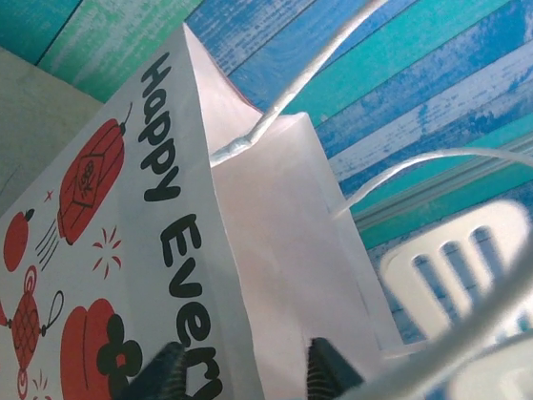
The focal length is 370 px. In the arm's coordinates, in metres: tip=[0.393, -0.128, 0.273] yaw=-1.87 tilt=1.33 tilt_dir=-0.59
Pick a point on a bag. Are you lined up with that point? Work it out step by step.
Bag: at (121, 258)
Spot straight below the gripper: left of the image
Gap right in the image ~ -0.013 m, ignoring height (the point only appears right of the landing spot because of the viewpoint)
Gap up in the image ~ 0.052 m
Image right, in the arm's axes = (cos(yaw), sin(yaw)) = (cos(-1.87), sin(-1.87)) = (-0.295, -0.956)
Image up, in the arm's axes = (-sin(yaw), cos(yaw)) = (0.956, -0.295)
Move = gap right * image right + gap up * image up = -0.013 * (-0.295, -0.956) + 0.052 * (0.956, -0.295) = (0.054, -0.003) m
Goal = tip + move = (0.393, -0.128) + (0.054, -0.003) = (0.447, -0.131) m
Length of the move = sqrt(0.054**2 + (-0.003)**2) = 0.054 m
Lined up (within 0.02 m)? 0.054 >= 0.02, so no
